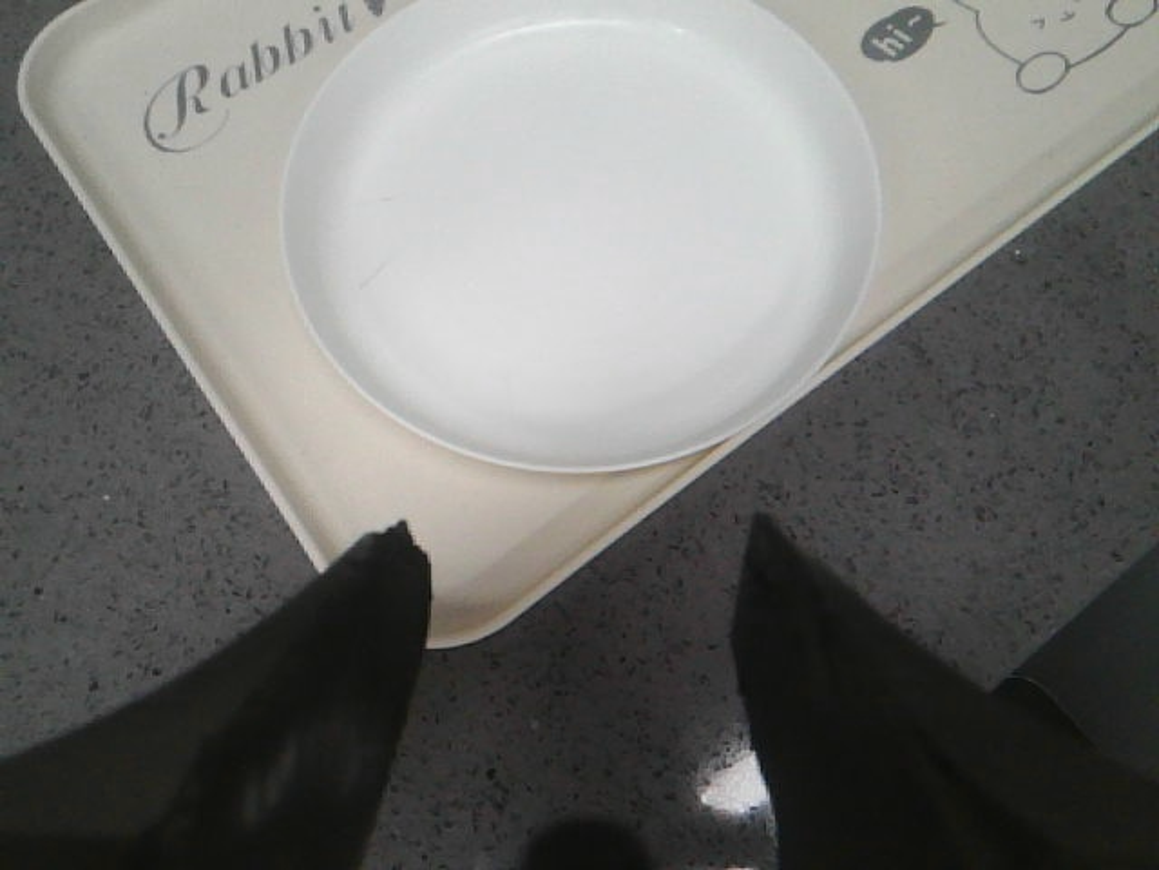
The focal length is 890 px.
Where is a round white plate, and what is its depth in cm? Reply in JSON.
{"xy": [582, 222], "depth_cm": 29.1}
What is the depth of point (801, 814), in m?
0.098
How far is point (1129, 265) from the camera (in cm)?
28.1
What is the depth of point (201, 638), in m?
0.247
